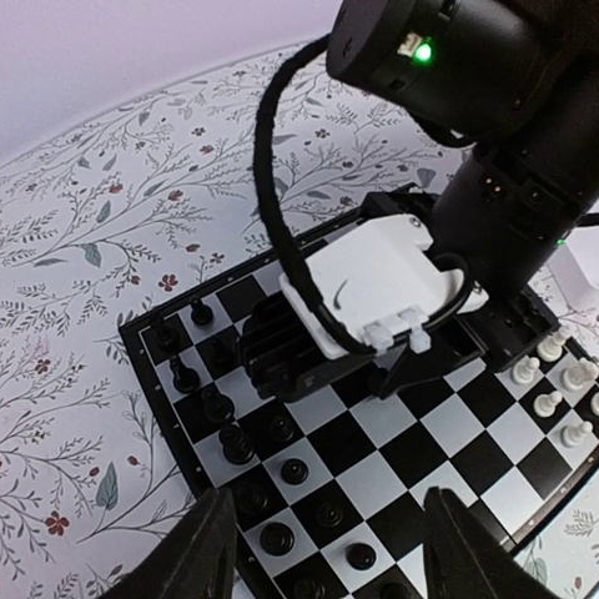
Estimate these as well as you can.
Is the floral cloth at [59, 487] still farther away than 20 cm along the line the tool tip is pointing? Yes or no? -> no
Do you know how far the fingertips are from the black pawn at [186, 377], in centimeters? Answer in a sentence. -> The black pawn at [186, 377] lies roughly 18.8 cm from the fingertips.
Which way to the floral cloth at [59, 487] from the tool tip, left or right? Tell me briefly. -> The floral cloth at [59, 487] lies to the gripper's left.
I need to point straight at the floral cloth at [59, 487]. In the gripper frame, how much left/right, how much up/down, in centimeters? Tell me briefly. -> Go 18.9 cm to the left and 13.7 cm down.
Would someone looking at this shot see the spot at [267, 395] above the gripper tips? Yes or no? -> Yes.
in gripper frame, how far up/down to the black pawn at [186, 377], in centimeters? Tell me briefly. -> It's 7.2 cm down.
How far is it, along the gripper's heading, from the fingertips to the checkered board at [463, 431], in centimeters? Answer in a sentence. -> In the pointing direction, the distance still to close between the jaws and the checkered board at [463, 431] is 12.8 cm.
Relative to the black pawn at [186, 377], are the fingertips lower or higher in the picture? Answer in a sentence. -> The fingertips are lower in the picture.
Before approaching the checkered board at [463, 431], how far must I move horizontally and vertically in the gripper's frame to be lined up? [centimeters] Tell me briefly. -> Move 8.5 cm to the right and 10.0 cm down.
